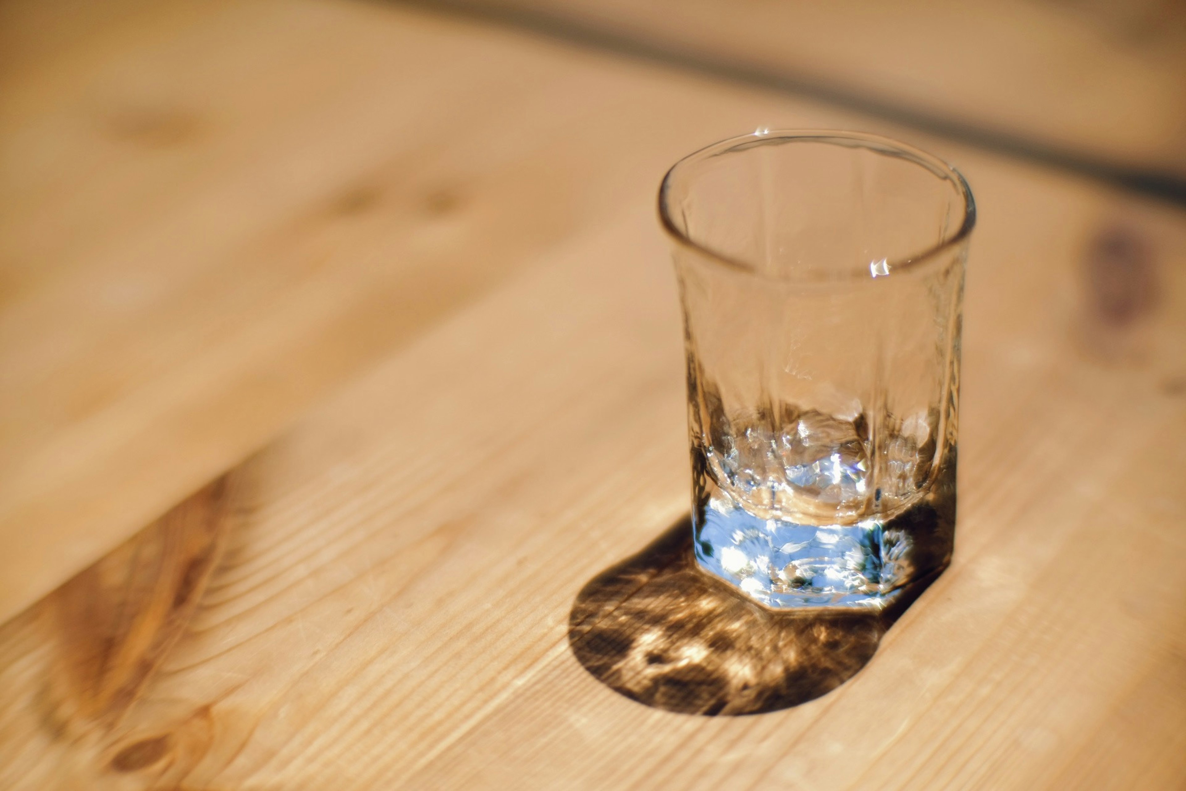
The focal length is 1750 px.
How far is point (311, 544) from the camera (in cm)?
35.3
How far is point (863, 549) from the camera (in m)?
0.321
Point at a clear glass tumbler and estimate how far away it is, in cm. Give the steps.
Position in the image: (820, 358)
Edges: (813, 134), (830, 604)
Size in pixels = sqrt((830 - 813)**2 + (604 - 134)**2) = 470 px
True size ~ 8.7 cm
Distance = focal length * true size / size in pixels = 1750 * 8.7 / 470 = 32.4 cm
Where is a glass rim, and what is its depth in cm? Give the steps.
Position in the image: (834, 140)
Edges: (658, 197), (974, 199)
Size in pixels = sqrt((974 - 658)**2 + (199 - 197)**2) = 316 px
True size ~ 5.7 cm
Distance = focal length * true size / size in pixels = 1750 * 5.7 / 316 = 31.6 cm
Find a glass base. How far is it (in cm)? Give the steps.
Position in the image: (824, 550)
Edges: (696, 555), (952, 543)
Size in pixels = sqrt((952 - 696)**2 + (555 - 543)**2) = 256 px
True size ~ 4.8 cm
Distance = focal length * true size / size in pixels = 1750 * 4.8 / 256 = 32.8 cm
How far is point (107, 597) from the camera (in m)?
0.345
